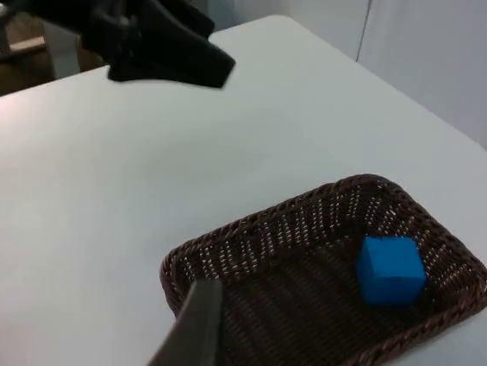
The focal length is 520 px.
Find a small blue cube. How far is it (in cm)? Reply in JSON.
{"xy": [390, 267], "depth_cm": 52.9}
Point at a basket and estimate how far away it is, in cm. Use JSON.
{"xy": [283, 261], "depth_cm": 59.9}
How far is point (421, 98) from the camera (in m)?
0.84
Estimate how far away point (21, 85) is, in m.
2.20
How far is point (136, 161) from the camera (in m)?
0.74
